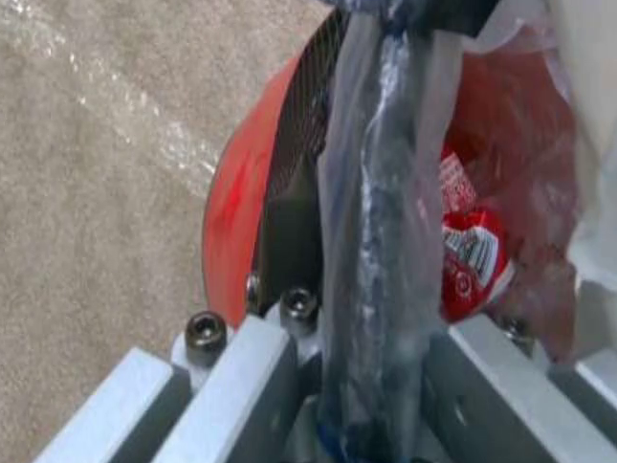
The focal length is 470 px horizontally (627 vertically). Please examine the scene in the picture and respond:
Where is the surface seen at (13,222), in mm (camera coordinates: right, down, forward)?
(-233, -5, 356)

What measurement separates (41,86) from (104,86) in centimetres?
5.2

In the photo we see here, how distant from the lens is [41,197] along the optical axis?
36.9 cm

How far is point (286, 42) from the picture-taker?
499mm

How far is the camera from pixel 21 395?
13.18 inches

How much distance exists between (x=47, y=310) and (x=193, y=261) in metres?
0.12

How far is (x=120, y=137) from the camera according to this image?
405 mm

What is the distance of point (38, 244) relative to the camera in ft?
1.18

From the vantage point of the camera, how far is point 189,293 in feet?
1.31

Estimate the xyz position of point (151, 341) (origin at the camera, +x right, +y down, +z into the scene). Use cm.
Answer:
(-12.8, 6.6, 37.9)

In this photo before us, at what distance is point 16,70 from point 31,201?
9.2cm

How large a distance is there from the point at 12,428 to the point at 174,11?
30.9 cm

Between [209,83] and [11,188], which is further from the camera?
[209,83]

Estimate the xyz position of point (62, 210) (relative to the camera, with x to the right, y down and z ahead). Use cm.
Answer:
(-20.2, -1.3, 37.3)

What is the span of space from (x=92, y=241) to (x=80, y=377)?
81 millimetres

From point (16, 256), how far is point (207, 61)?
0.22 m

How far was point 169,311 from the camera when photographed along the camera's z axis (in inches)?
15.31

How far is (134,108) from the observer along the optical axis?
0.42 m

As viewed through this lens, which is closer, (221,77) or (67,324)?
(67,324)

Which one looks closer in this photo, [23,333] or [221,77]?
[23,333]

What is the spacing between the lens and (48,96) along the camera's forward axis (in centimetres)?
38.8
